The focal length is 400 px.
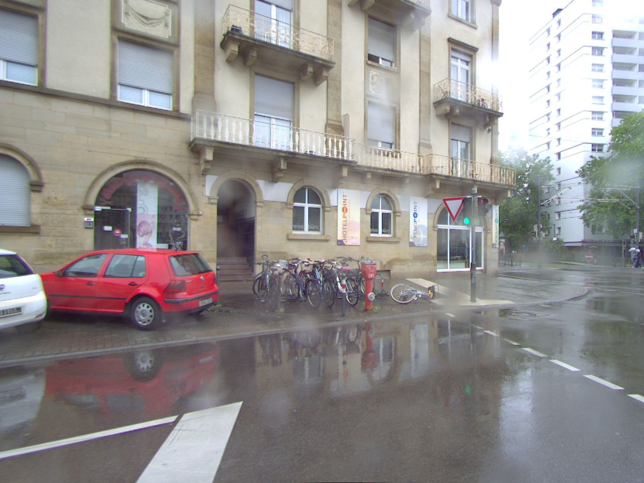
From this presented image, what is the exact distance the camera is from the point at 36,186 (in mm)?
11551

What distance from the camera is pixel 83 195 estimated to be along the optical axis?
11985 mm

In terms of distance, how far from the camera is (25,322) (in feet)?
23.4

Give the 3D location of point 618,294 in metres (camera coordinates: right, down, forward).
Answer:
(21.89, 3.78, 27.80)

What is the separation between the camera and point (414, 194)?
59.6ft

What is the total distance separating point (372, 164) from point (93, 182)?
10.2 m

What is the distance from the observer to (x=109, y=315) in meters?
8.27

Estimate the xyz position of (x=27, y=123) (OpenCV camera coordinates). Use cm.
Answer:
(-801, -309, 1141)

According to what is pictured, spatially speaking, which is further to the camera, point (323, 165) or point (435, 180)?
point (435, 180)

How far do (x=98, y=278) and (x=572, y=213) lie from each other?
259 ft

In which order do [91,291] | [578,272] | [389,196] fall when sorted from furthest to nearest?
[578,272]
[389,196]
[91,291]

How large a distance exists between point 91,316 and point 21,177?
5.85 metres

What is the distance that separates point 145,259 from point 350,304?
4.48 m

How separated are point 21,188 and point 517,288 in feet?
52.5

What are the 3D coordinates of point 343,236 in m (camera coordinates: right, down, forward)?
(0.90, -0.19, 16.27)

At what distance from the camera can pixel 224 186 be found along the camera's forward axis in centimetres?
1802

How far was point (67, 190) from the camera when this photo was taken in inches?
467

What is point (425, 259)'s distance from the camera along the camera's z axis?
728 inches

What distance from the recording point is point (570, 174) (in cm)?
6933

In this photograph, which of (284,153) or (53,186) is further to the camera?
(284,153)

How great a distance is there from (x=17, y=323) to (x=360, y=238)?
11936 millimetres

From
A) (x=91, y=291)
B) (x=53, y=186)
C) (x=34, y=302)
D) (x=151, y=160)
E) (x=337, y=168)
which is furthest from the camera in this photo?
(x=337, y=168)

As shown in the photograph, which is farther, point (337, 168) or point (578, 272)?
point (578, 272)
